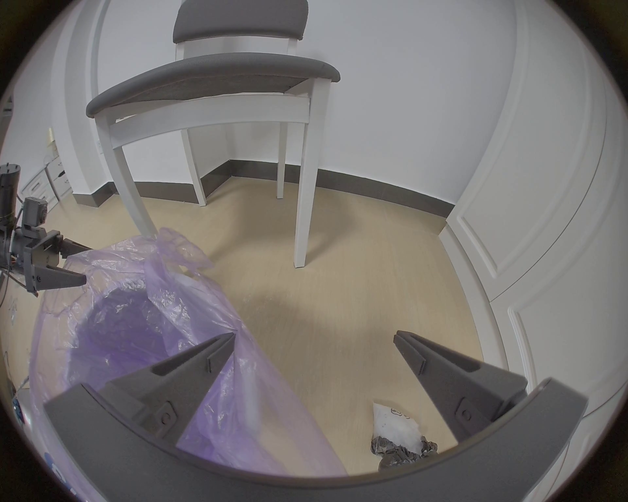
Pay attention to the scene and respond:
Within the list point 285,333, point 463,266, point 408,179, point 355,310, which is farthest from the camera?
point 408,179

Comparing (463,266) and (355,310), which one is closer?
(355,310)

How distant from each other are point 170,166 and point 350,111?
749mm

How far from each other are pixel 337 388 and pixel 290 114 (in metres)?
0.479

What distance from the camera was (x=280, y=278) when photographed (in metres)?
0.438

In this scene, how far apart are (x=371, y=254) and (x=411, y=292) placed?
176 mm

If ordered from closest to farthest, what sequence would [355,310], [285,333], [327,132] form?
[285,333]
[355,310]
[327,132]

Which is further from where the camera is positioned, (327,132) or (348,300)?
(327,132)

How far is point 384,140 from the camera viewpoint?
2.007 ft

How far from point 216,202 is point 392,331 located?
2.537 ft

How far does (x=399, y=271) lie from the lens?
19.98 inches

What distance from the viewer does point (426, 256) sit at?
571mm

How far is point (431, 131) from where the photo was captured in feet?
1.757

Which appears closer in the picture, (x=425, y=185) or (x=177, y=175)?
(x=177, y=175)

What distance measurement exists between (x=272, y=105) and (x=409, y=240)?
2.094 ft

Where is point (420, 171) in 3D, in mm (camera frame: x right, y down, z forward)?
(501, -379, 675)

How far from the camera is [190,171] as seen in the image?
19.55 inches

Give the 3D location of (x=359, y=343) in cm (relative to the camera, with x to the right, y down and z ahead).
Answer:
(10.2, 20.7, 34.6)

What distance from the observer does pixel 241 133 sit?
649 millimetres

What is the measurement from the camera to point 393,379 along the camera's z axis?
0.962ft

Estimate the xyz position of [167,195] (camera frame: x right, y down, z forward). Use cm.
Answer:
(-66.4, -25.3, 59.5)

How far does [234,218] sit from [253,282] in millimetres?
290

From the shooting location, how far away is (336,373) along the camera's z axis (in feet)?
0.978
